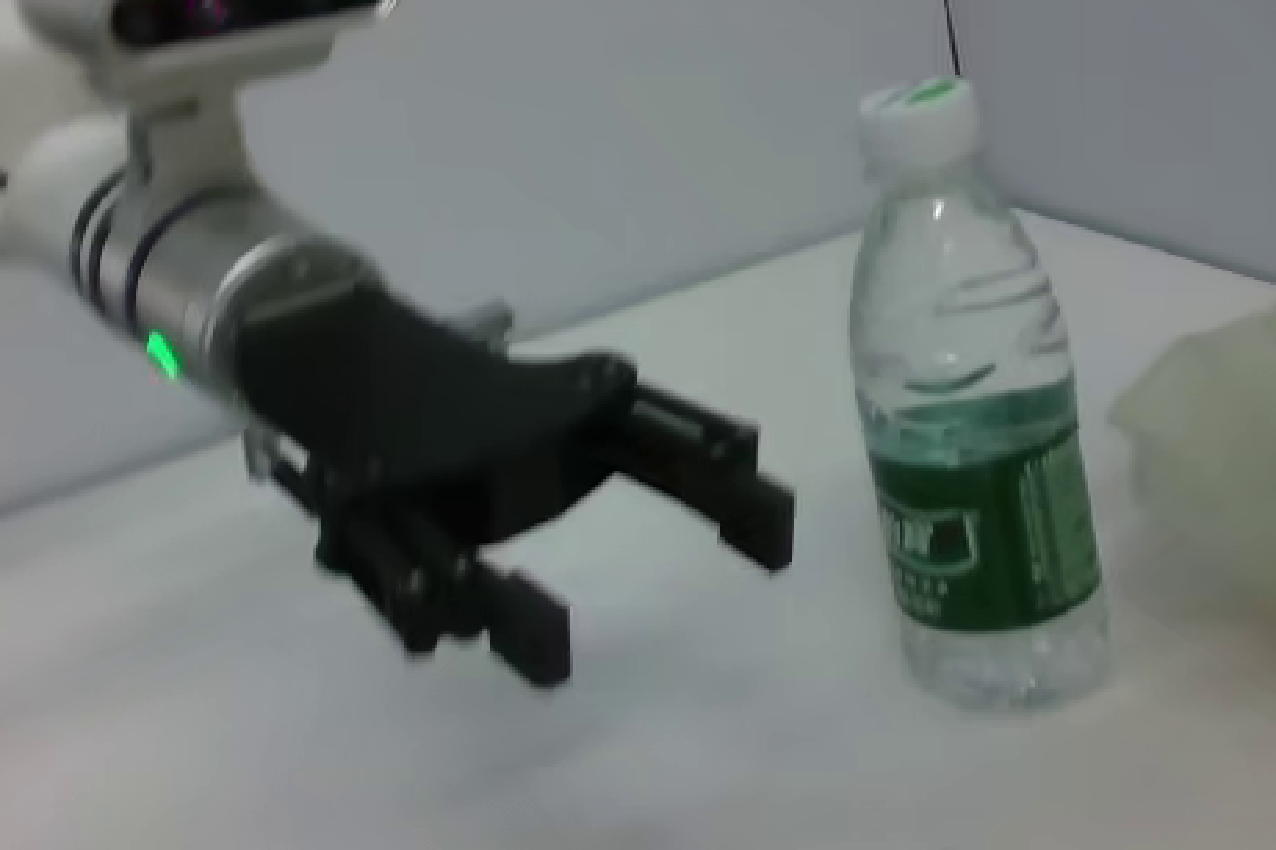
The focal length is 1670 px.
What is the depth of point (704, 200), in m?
0.93
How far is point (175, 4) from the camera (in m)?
0.40
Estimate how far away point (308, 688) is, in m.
0.60
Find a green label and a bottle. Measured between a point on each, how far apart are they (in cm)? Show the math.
Green label: at (989, 538), depth: about 46.0 cm
Bottle: at (959, 328), depth: about 44.6 cm
Offset across the image: about 5.8 cm
Depth offset = 46.0 - 44.6 = 1.4 cm
Distance = sqrt(offset across the image^2 + depth offset^2) = sqrt(5.8^2 + 1.4^2) = 6.0 cm
